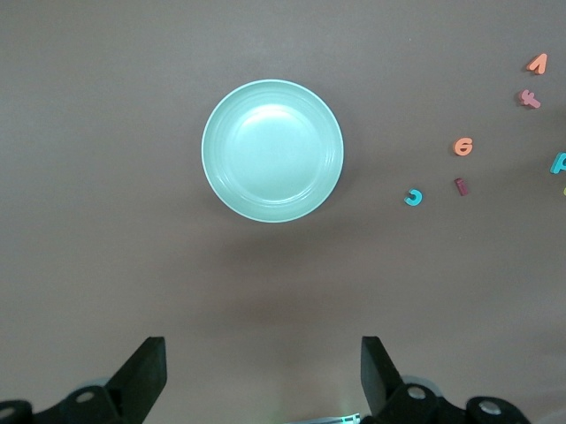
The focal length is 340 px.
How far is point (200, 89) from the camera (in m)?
0.475
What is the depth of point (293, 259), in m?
0.549
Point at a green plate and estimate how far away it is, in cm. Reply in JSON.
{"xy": [274, 146], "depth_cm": 49.3}
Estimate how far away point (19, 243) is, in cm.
53.6
